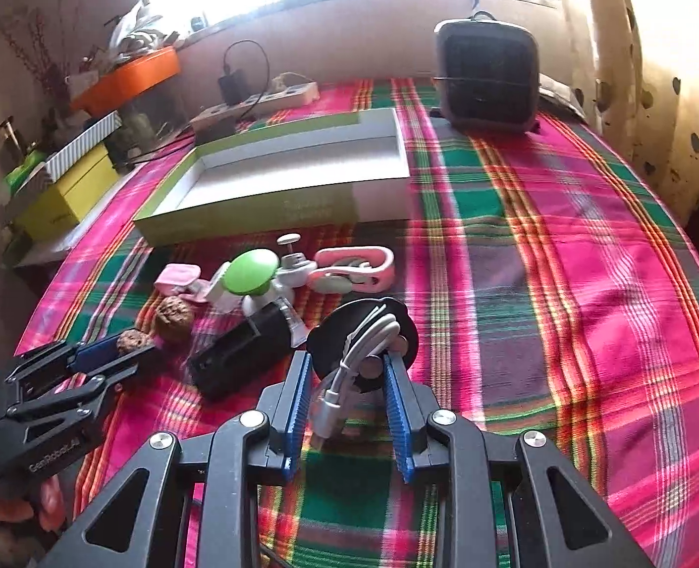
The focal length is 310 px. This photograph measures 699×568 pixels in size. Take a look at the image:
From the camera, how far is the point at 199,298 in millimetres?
188

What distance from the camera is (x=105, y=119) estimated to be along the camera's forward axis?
372 mm

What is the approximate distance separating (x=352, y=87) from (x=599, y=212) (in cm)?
47.8

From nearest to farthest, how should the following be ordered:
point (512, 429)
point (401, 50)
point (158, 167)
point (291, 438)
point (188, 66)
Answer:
point (291, 438)
point (512, 429)
point (158, 167)
point (401, 50)
point (188, 66)

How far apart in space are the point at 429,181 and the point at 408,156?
0.171ft

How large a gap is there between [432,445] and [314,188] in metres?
0.171

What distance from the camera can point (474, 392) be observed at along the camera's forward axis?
0.129 m

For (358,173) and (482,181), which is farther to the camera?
(358,173)

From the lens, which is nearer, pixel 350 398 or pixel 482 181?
pixel 350 398

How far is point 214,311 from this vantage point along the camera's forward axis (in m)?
0.187

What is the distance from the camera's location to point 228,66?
436mm

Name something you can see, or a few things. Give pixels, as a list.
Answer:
- cable reel [362, 342]

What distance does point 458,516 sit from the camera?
45 millimetres

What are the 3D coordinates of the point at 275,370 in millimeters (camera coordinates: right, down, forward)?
(-39, 45, 152)

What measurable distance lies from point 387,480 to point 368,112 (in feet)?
1.027

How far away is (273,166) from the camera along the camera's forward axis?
0.990 feet

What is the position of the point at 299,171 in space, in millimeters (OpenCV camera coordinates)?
(-48, -110, 283)

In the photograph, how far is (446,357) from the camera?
0.143 metres
